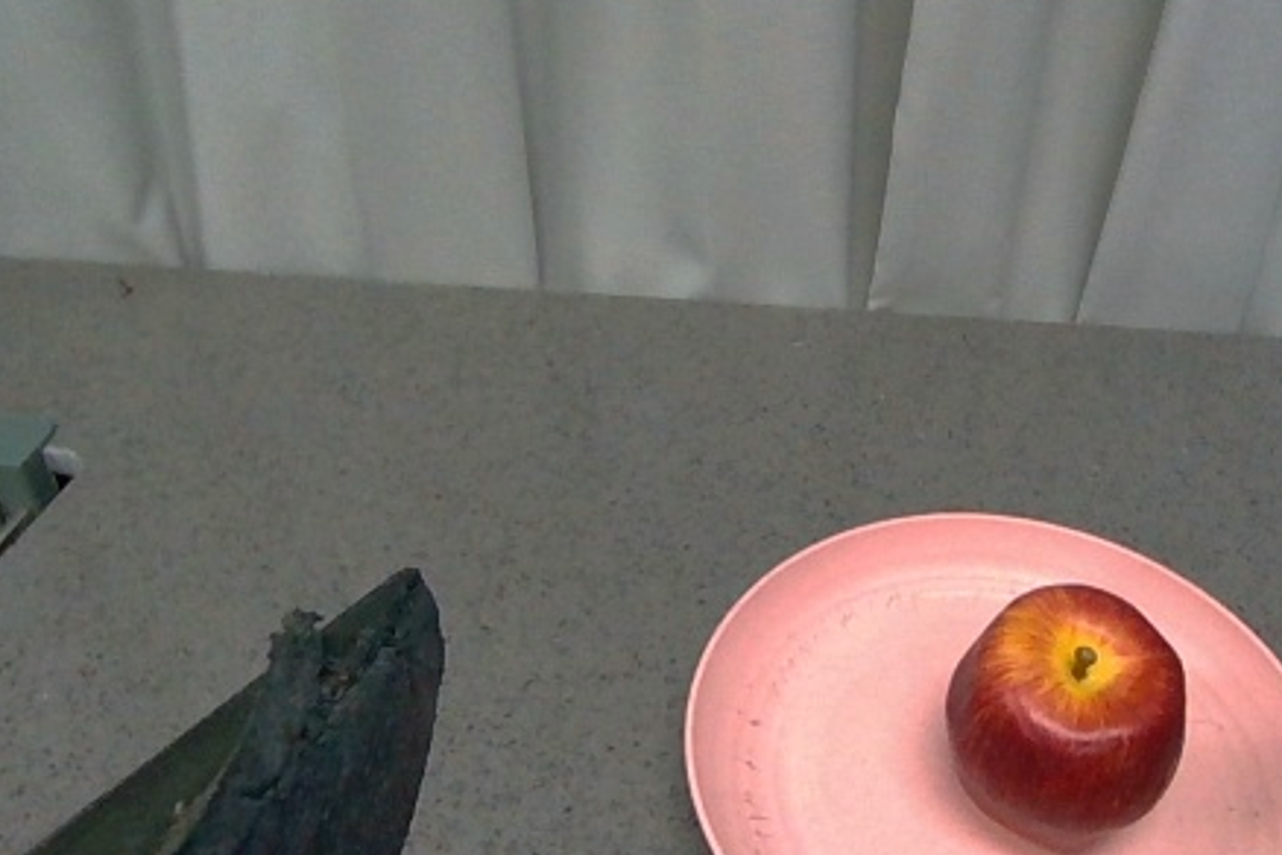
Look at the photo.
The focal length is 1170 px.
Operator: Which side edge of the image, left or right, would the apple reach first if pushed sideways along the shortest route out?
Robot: Right
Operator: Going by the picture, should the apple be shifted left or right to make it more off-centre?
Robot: Right
